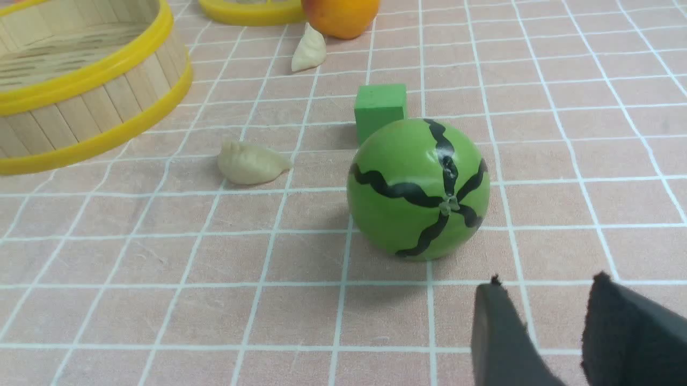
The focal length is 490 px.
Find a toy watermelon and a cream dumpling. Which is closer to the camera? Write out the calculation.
Toy watermelon: pixel (419, 187), depth ≈ 23.0 cm
Cream dumpling: pixel (253, 164), depth ≈ 34.2 cm
Depths: 23.0 < 34.2
Answer: toy watermelon
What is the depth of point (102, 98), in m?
0.377
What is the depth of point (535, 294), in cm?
25.7
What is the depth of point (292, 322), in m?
0.264
